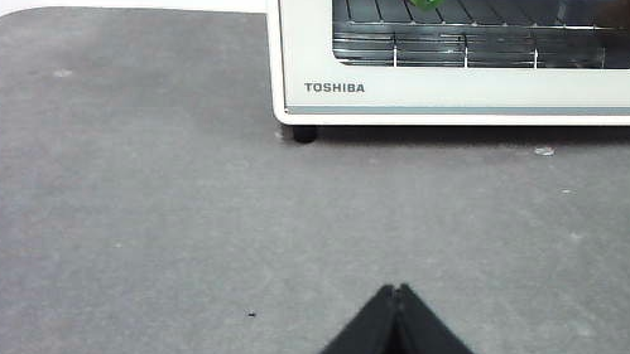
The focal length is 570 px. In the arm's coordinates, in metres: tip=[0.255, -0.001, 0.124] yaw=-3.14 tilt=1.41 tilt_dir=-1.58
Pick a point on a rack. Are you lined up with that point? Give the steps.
Rack: at (486, 43)
Where the gripper would land if lowered vertically: below the picture
Error right in the picture ~ 0.064 m
Error up in the picture ~ 0.293 m
Picture right, in the arm's axes = (cos(yaw), sin(yaw)) = (cos(-3.14), sin(-3.14)) = (-1.000, -0.002)
Picture up, in the arm's axes = (-sin(yaw), cos(yaw)) = (0.002, -1.000)
Move = error right * picture right + error up * picture up = 0.064 * (-1.000, -0.002) + 0.293 * (0.002, -1.000) = (-0.063, -0.293) m
Target = tip + move = (0.255, -0.001) + (-0.063, -0.293) = (0.192, -0.294) m
Distance to move = sqrt((-0.063)**2 + (-0.293)**2) = 0.300 m
Lined up (within 0.02 m)? 0.300 >= 0.02, so no
